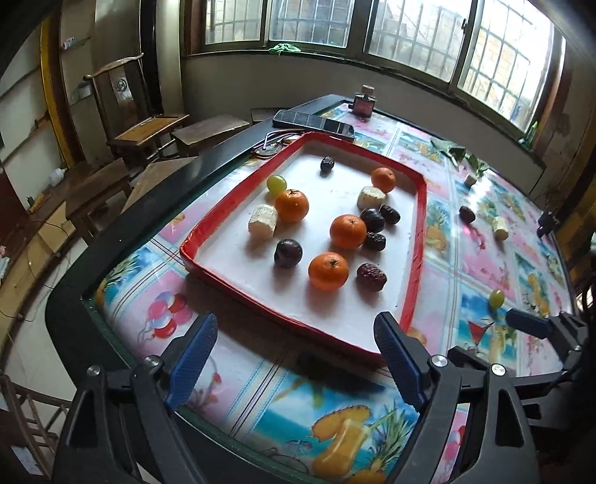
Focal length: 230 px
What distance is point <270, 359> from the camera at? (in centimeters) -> Estimated at 15.9 cm.
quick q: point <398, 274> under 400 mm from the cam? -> Yes.
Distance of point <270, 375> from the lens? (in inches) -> 5.9 in, roughly.
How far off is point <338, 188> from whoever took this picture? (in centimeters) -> Looks like 29.4 cm.
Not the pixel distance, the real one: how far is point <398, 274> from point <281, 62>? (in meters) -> Close to 1.446 m.
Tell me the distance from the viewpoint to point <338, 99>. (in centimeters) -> I'd say 59.1 cm.
